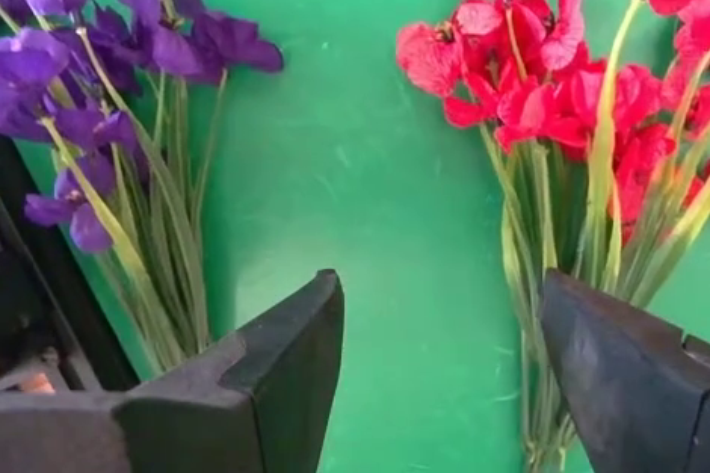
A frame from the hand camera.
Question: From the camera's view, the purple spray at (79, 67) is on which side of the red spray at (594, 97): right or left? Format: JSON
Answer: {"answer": "left"}

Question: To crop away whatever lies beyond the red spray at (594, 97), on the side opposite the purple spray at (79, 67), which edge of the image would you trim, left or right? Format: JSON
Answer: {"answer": "right"}

